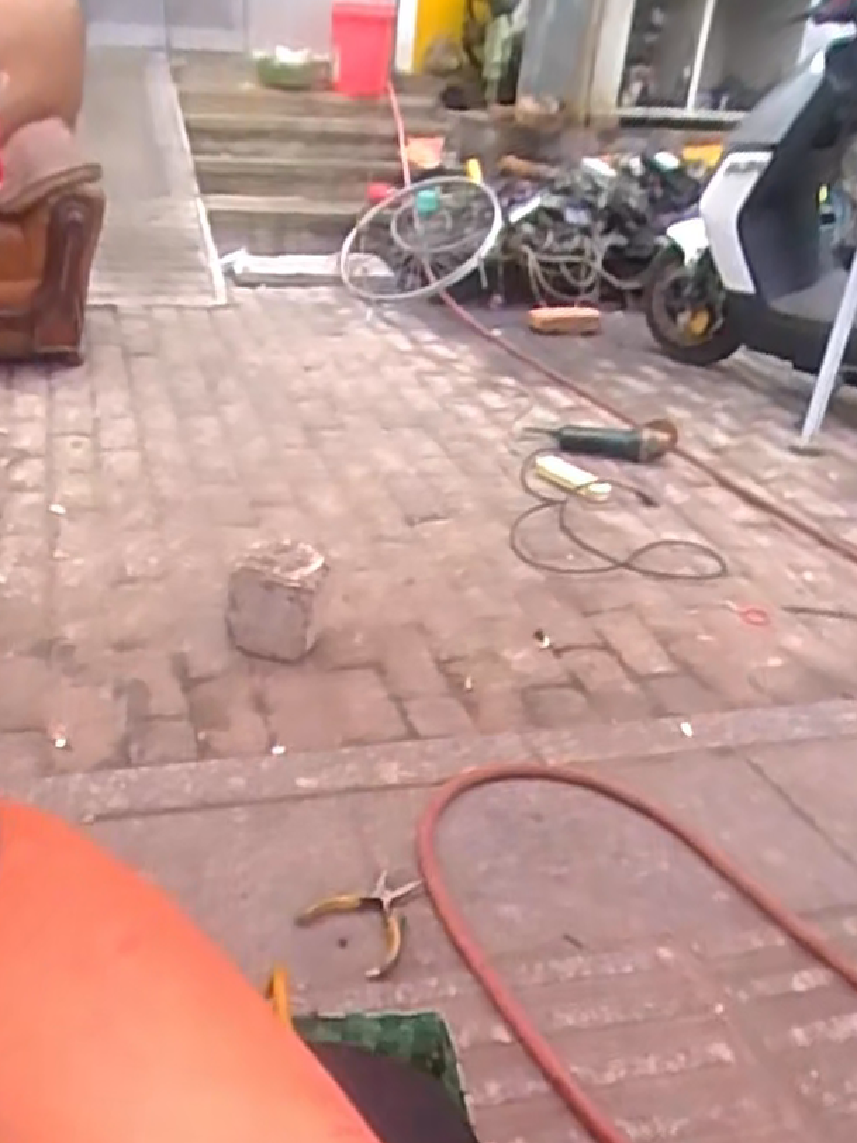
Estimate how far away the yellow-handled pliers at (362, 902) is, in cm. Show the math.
Opposite edges: (294, 922), (423, 882)
Real size parallel to the image plane ~ 14.9 cm
Size in pixels = sqrt((423 - 294)**2 + (922 - 882)**2) = 135 px
Focal length ~ 1020 px
Distance from the camera = focal length * real size / size in pixels = 1020 * 14.9 / 135 = 112.6 cm
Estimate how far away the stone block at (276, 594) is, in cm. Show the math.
Opposite edges: (276, 541), (276, 662)
Real size parallel to the image plane ~ 19.3 cm
Size in pixels = 662 - 541 = 121 px
Distance from the camera = focal length * real size / size in pixels = 1020 * 19.3 / 121 = 162.7 cm
